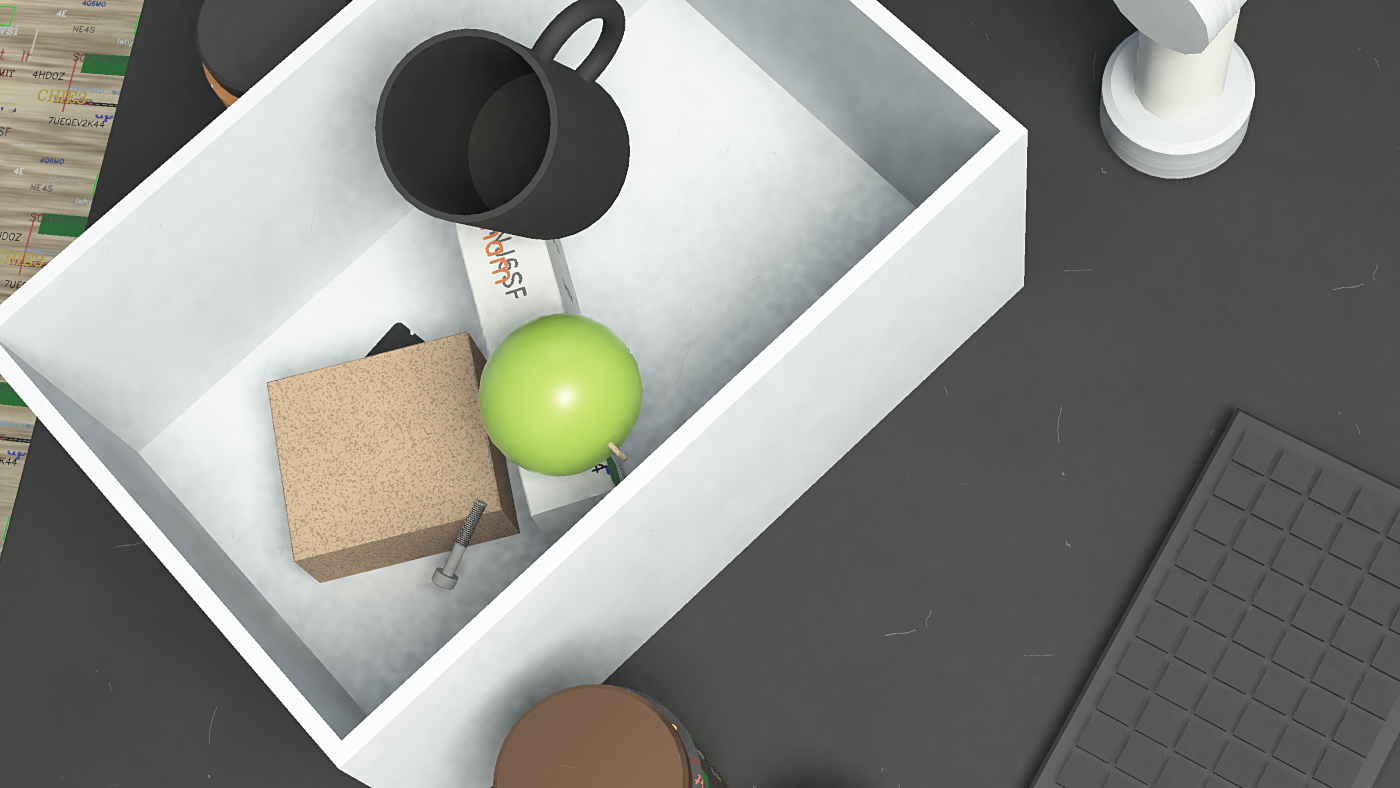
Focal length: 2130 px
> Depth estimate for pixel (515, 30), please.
1.05 meters
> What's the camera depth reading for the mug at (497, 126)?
0.98 meters
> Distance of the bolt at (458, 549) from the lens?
0.99 meters
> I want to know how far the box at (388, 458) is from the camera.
1.00 meters
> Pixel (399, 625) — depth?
1.02 meters
